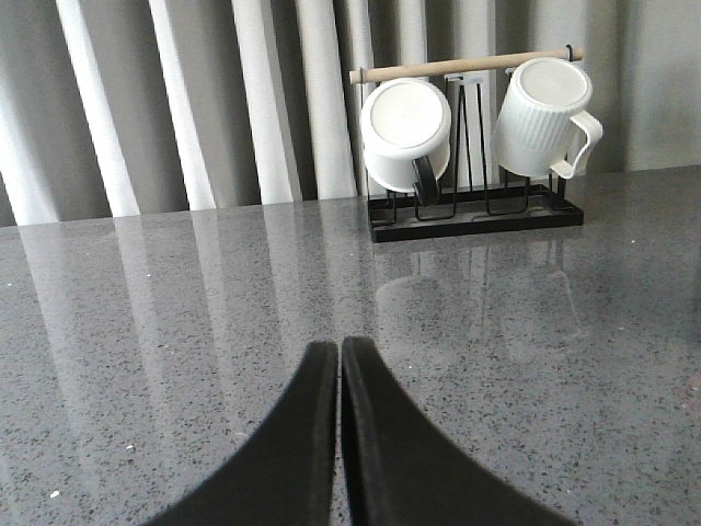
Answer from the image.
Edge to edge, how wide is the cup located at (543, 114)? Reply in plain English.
3.8 inches or so.
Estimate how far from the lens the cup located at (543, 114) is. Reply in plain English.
Looks like 20.2 inches.
